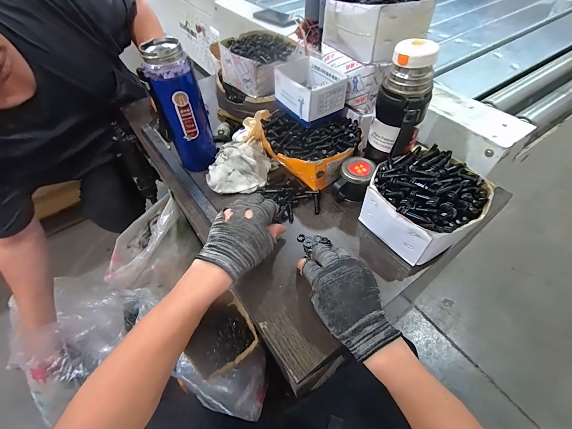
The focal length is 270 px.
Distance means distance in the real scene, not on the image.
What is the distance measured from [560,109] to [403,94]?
447 millimetres

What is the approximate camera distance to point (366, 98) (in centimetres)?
48.8

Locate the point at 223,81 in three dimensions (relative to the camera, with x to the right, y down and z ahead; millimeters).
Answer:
(-150, -318, 651)

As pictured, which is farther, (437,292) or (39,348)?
(437,292)

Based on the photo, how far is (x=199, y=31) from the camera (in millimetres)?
1491

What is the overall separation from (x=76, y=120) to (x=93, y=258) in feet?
2.457

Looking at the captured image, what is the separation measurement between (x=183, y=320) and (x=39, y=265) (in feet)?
2.307

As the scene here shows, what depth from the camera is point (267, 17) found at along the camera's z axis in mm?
968

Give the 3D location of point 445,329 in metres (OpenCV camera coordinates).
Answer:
(0.572, 0.414, 0.976)

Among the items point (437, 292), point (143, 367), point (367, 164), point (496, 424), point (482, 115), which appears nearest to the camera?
point (143, 367)

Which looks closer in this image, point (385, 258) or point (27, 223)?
point (385, 258)

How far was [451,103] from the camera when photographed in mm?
568

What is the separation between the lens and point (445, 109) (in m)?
0.555

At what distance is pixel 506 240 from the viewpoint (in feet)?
3.932

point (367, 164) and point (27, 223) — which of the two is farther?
point (27, 223)

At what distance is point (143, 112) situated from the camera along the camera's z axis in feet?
2.381

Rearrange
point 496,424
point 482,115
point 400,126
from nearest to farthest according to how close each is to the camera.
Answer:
1. point 400,126
2. point 482,115
3. point 496,424

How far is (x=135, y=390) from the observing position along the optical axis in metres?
0.280

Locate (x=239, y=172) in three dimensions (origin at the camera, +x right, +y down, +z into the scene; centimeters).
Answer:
(-9.0, -8.1, 52.7)

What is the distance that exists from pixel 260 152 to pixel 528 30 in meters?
0.887

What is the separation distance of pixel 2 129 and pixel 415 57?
83.2cm

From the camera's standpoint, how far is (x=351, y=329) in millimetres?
315

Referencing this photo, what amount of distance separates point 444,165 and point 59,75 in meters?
0.839
